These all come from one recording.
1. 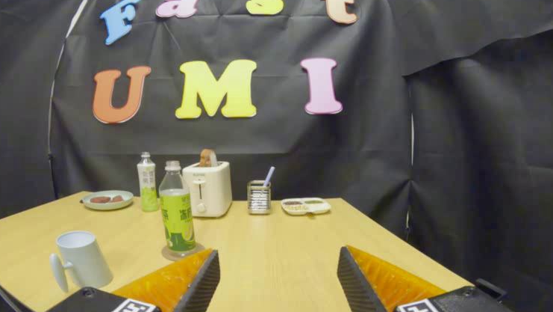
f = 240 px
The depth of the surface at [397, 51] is 0.951 meters.
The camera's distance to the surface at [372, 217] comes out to 0.991 meters.
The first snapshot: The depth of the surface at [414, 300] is 0.072 meters.
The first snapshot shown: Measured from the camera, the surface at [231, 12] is 0.977 meters away.
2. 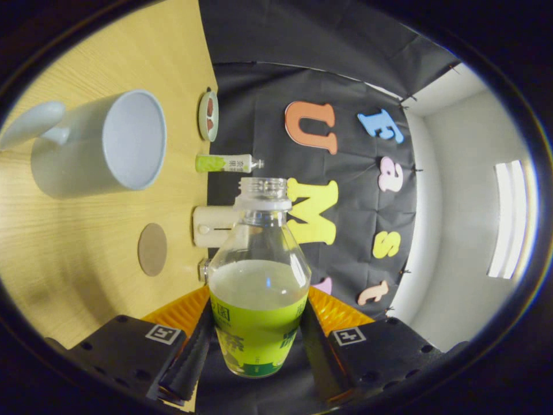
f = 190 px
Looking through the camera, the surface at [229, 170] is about 0.536 meters away.
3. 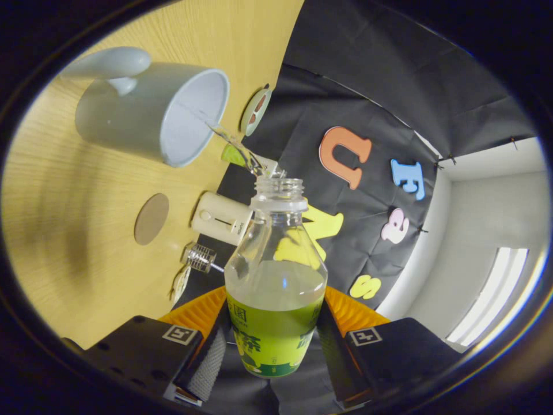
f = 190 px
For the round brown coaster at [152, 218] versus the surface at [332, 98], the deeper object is the surface at [332, 98].
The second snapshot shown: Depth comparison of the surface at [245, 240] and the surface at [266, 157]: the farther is the surface at [266, 157].
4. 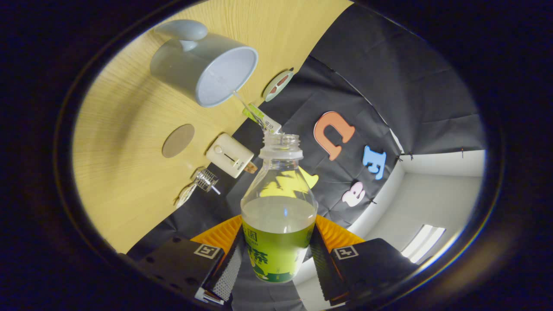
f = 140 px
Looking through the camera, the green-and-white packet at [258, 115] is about 0.518 meters away.
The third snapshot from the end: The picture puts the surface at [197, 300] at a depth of 0.099 meters.
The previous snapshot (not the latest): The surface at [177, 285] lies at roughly 0.535 meters from the camera.
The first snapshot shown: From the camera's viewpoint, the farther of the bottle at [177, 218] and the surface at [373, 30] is the surface at [373, 30].
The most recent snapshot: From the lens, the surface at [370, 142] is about 0.969 meters away.
